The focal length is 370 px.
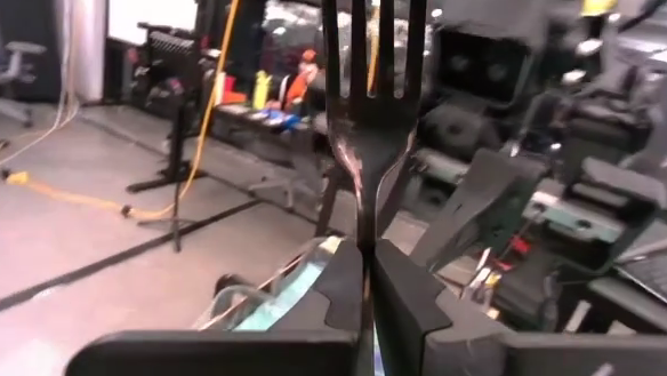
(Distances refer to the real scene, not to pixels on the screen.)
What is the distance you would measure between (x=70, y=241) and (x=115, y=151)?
60.23 inches

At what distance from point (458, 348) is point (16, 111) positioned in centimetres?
457.1

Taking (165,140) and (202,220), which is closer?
(202,220)

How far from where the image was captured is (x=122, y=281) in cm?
184.7

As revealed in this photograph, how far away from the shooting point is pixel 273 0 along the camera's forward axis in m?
3.582

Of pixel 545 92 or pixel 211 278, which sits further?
pixel 211 278

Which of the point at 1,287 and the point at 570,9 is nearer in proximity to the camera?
the point at 570,9

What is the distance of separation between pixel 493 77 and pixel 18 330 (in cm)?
196.5

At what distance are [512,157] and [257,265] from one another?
2174mm

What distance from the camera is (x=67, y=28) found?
145.97 inches

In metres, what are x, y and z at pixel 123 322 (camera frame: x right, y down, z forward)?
(-0.937, 0.603, 1.623)

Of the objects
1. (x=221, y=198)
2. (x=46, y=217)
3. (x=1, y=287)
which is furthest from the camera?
(x=221, y=198)

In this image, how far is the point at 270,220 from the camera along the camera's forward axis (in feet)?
9.123

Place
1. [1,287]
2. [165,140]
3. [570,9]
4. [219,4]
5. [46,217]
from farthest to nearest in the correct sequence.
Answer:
[165,140], [219,4], [46,217], [1,287], [570,9]

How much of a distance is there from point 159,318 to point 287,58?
2751 millimetres

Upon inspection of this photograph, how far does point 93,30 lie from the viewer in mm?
3888

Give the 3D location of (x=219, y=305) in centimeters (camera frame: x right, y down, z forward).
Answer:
(-16.1, 16.7, 51.9)

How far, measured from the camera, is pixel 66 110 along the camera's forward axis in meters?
3.934

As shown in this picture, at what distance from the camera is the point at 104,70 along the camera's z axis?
4.140 meters

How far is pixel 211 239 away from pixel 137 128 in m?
2.354

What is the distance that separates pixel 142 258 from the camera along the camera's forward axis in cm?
203.6

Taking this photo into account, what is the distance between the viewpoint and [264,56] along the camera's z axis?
147.41 inches

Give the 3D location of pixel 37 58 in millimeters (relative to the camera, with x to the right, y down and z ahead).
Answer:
(-2935, -1278, 3597)
